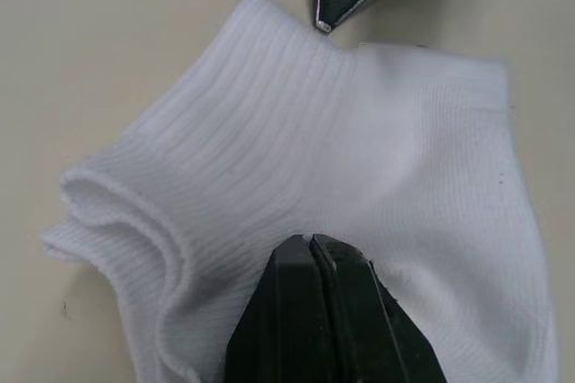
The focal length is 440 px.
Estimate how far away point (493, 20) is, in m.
0.142
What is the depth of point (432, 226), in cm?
9.6
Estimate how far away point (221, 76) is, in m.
0.108
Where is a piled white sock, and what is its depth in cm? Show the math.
Location: (376, 146)
Edge pixels: (44, 240), (533, 218)
Apparent size = sqrt((533 - 44)**2 + (240 - 218)**2) = 489 px
True size ~ 11.0 cm
Distance from the camera = focal length * true size / apparent size = 440 * 11.0 / 489 = 9.9 cm
